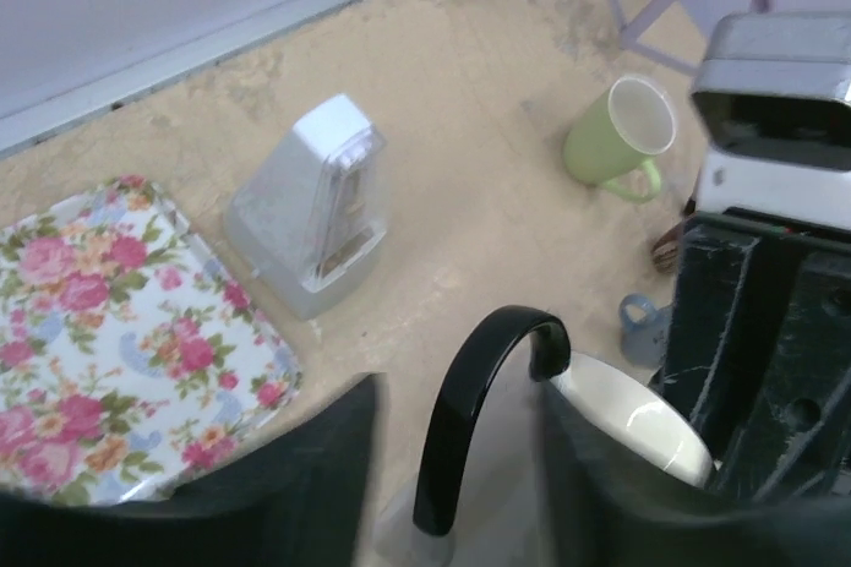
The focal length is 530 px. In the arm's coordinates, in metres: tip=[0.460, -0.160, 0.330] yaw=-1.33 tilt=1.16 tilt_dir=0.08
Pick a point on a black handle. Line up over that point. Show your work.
Black handle: at (511, 323)
Going straight down, the gripper lands at: (457, 385)
Error right in the image ≈ 0.008 m
Error up in the image ≈ 0.015 m
Image right, in the arm's axes = (cos(yaw), sin(yaw)) = (cos(-1.33), sin(-1.33)) = (0.238, -0.971)
Image up, in the arm's axes = (-sin(yaw), cos(yaw)) = (0.971, 0.238)
Move = error right * image right + error up * image up = 0.008 * (0.238, -0.971) + 0.015 * (0.971, 0.238) = (0.016, -0.004) m
New position = tip + move = (0.460, -0.160) + (0.016, -0.004) = (0.476, -0.164) m
Distance to move = sqrt(0.016^2 + (-0.004)^2) = 0.016 m
Lined up before moving (within 0.02 m)? 0.016 < 0.02, so yes
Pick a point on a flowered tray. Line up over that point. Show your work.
Flowered tray: at (129, 367)
Going straight down, the gripper lands at: (457, 385)
Error right in the image ≈ -0.150 m
Error up in the image ≈ 0.039 m
Image right, in the arm's axes = (cos(yaw), sin(yaw)) = (cos(-1.33), sin(-1.33)) = (0.238, -0.971)
Image up, in the arm's axes = (-sin(yaw), cos(yaw)) = (0.971, 0.238)
Move = error right * image right + error up * image up = -0.150 * (0.238, -0.971) + 0.039 * (0.971, 0.238) = (0.002, 0.155) m
New position = tip + move = (0.460, -0.160) + (0.002, 0.155) = (0.462, -0.005) m
Distance to move = sqrt(0.002^2 + 0.155^2) = 0.155 m
Lined up before moving (within 0.02 m)? 0.155 >= 0.02, so no
